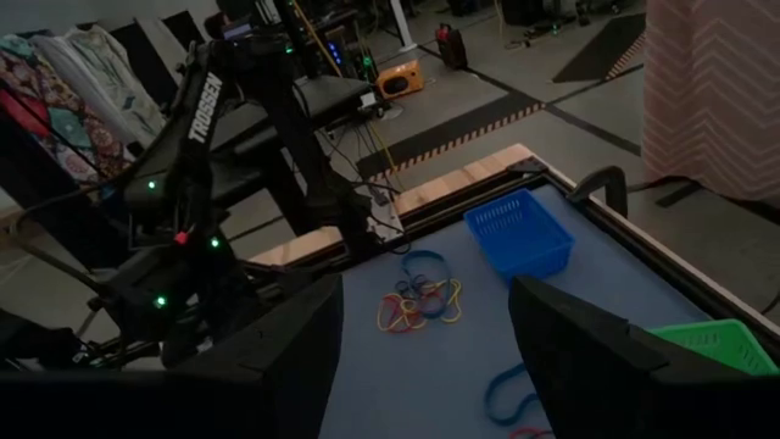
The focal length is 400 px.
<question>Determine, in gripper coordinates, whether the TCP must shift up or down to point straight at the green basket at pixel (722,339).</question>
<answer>down</answer>
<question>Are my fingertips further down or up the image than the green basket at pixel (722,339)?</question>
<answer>up</answer>
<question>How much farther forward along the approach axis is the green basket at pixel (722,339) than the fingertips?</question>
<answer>22.1 centimeters</answer>
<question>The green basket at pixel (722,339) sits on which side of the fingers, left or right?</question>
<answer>right</answer>
